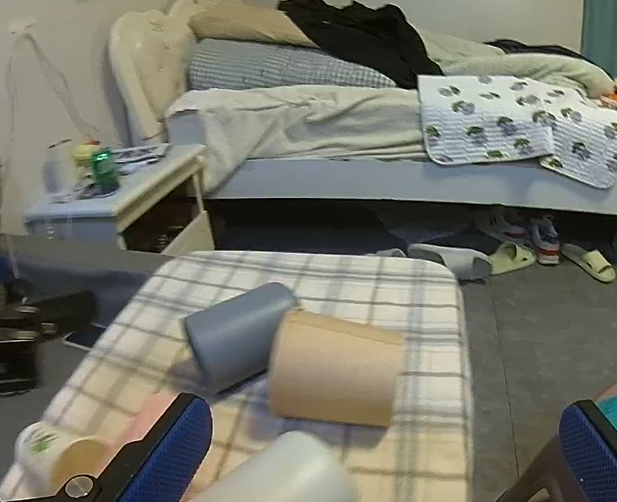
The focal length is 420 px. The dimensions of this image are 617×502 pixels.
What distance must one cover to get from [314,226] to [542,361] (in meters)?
1.040

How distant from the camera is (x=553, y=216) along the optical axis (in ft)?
4.658

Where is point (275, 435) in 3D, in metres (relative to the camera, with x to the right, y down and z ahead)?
(-0.030, 0.145, 0.311)

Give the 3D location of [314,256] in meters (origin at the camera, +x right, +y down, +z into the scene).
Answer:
(0.007, 0.007, 0.546)

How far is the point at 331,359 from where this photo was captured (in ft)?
0.921

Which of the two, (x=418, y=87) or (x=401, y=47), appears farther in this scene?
(x=401, y=47)

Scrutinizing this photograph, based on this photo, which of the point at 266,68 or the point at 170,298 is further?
the point at 266,68

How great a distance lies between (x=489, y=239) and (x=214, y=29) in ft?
4.577

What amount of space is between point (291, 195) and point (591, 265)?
1.084 metres

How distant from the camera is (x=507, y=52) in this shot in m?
1.748

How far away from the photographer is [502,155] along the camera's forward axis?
44.64 inches

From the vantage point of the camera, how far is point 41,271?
76.3 cm

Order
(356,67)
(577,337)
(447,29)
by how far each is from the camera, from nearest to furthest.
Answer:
1. (577,337)
2. (356,67)
3. (447,29)

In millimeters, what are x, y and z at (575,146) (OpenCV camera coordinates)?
(790, -333, 1050)

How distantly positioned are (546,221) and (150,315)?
1378mm

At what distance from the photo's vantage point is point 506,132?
1.107 metres

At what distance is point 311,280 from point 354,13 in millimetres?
1327

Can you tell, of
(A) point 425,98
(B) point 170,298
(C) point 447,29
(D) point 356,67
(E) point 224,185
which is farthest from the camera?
(C) point 447,29

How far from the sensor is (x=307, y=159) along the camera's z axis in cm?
130.9

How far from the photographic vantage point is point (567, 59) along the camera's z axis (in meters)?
1.299

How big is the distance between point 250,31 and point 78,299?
157.0 centimetres

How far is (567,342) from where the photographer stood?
100.1 cm

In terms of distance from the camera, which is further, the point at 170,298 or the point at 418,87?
the point at 418,87
